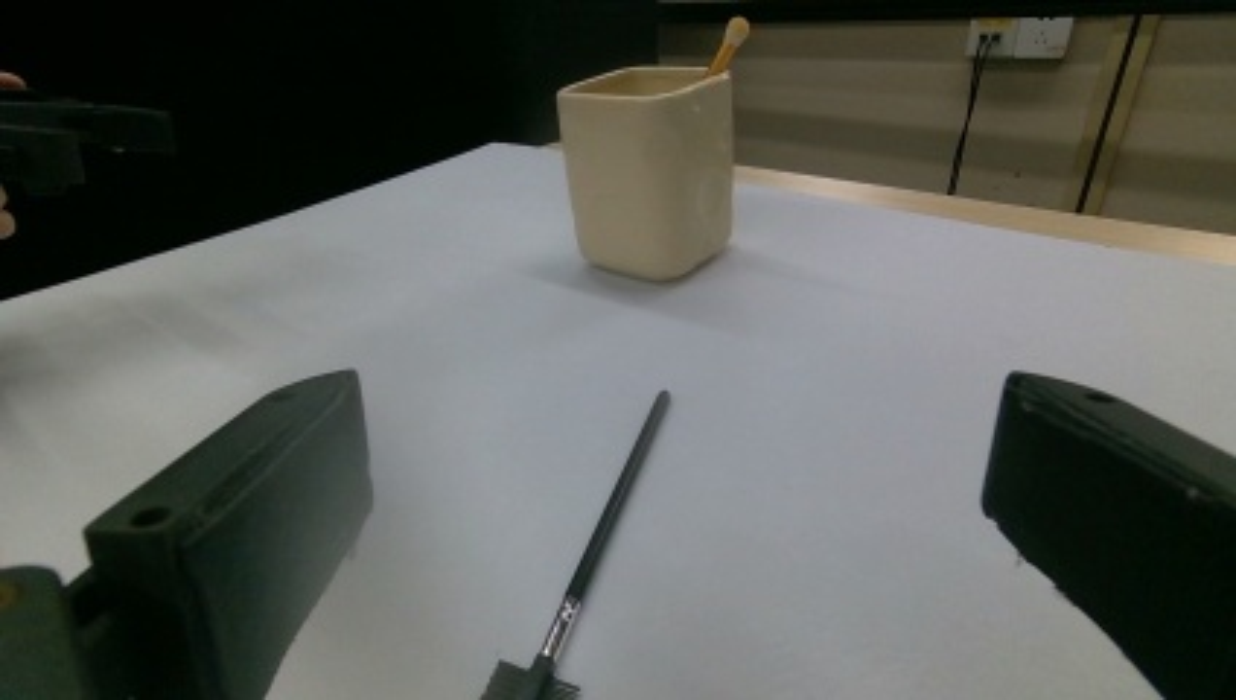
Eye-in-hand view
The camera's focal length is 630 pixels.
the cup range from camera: 32.6 centimeters
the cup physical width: 9.7 centimeters
